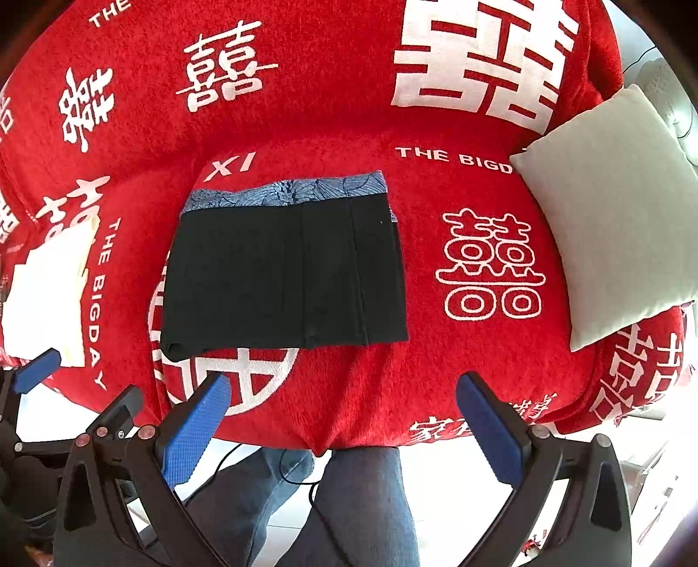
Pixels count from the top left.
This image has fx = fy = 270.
Input: Can you tell me which is farther away, the surface at (476, 409) or the red sofa cover located at (436, 384)? Tell me briefly. Answer "none" if you can't see it.
Output: Probably the red sofa cover located at (436, 384).
Input: What's the range from the camera to the surface at (504, 251) in m? Tell me briefly.
Output: I'd estimate 0.341 meters.
Input: From this vantage point, how far off is the surface at (170, 227) in m? Tell me briefly.
Output: It's 0.396 meters away.
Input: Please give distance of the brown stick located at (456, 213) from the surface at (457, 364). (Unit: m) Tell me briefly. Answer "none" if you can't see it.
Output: none
